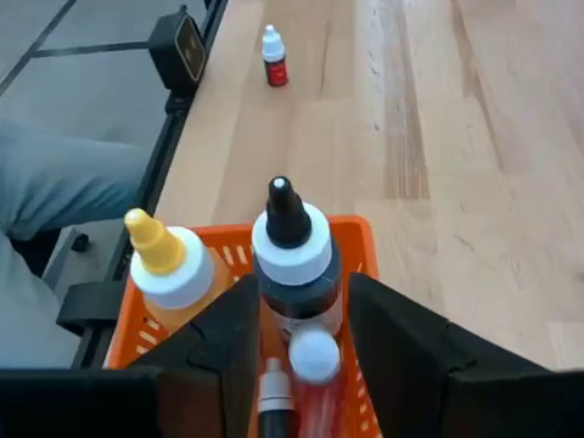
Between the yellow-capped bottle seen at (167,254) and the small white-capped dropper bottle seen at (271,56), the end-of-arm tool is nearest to the yellow-capped bottle.
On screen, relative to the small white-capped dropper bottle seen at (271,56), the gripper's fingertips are lower.
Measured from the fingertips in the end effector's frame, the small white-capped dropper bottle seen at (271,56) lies 0.5 cm left, 6.9 cm up and 24.4 cm forward.
